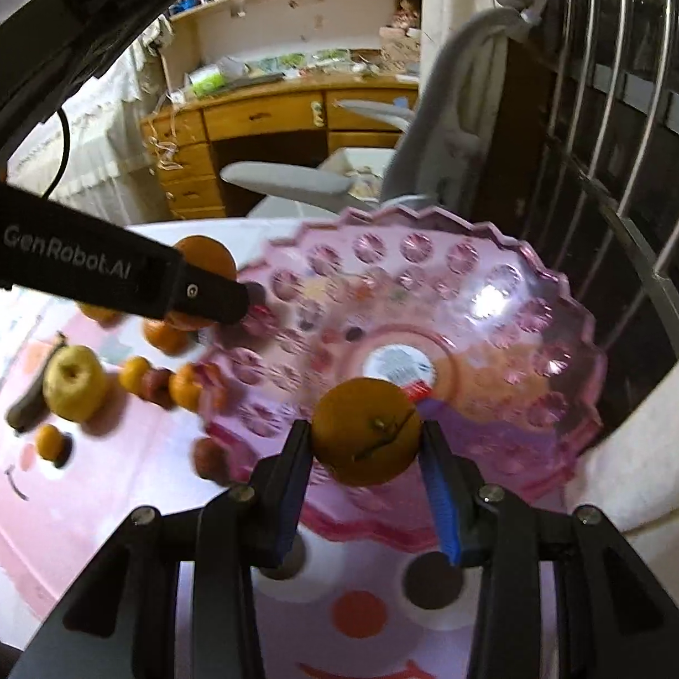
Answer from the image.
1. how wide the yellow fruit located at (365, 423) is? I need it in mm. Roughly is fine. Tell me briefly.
About 38 millimeters across.
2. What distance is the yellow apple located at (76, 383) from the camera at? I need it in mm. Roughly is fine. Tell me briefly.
Close to 217 millimeters.
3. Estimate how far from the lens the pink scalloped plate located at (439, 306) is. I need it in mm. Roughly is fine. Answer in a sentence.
Its depth is about 296 millimeters.
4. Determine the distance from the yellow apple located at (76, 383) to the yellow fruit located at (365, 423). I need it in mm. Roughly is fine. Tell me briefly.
roughly 276 millimeters
